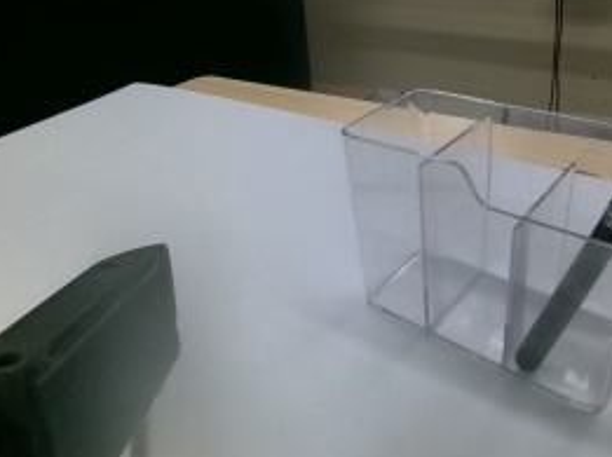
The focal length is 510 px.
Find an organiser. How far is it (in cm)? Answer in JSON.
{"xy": [477, 216], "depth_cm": 19.3}
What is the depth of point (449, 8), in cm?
145.1
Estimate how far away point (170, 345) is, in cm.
8.5
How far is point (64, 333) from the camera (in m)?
0.062
